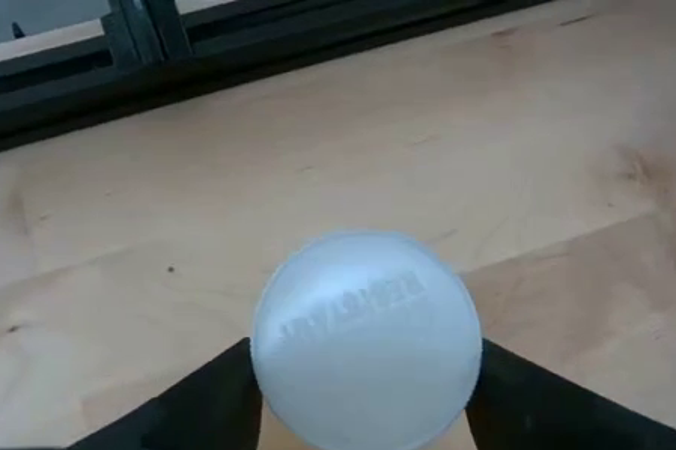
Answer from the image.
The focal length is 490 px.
- the round white cap at pixel (365, 339) from gripper fingertips (centimetres): 2.0
